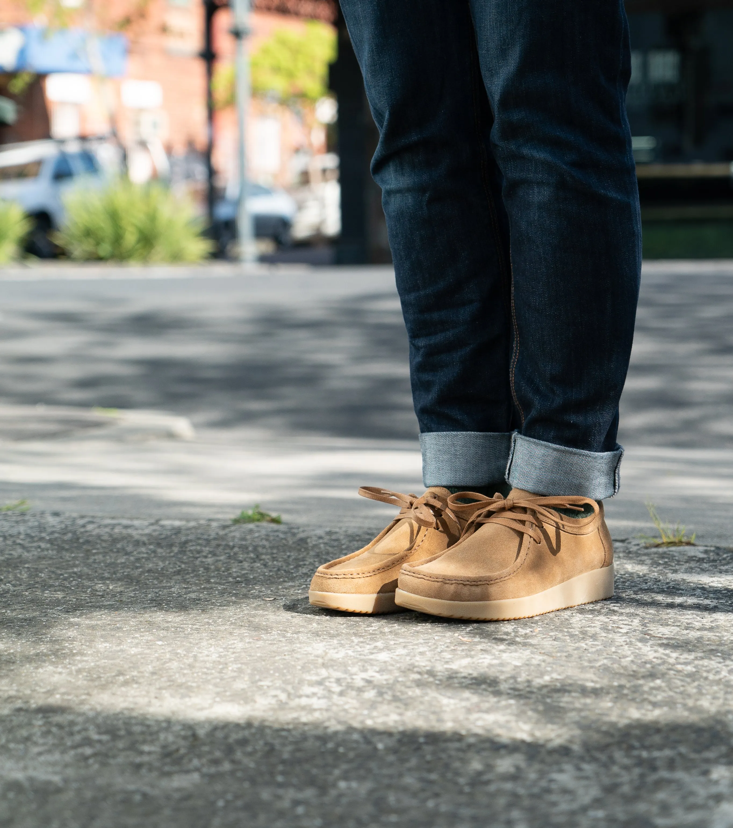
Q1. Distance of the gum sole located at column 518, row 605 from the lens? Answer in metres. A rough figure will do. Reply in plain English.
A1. About 2.1 meters from the camera.

